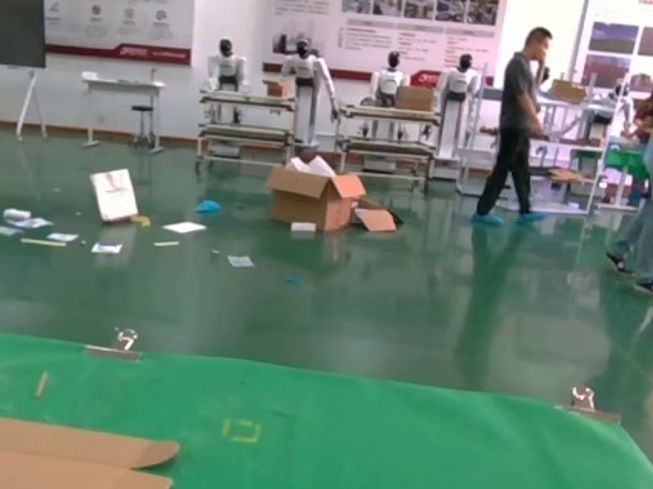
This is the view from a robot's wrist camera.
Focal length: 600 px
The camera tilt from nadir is 75 deg.
